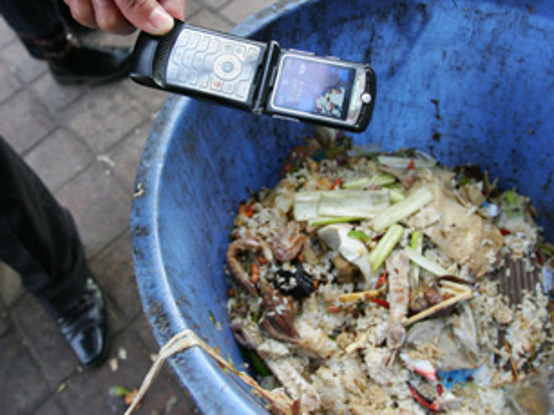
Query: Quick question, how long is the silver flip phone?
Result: 7.5 inches.
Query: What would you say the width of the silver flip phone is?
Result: Best guess: 2.1 inches.
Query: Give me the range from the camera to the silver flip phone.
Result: Estimated at 18.8 inches.
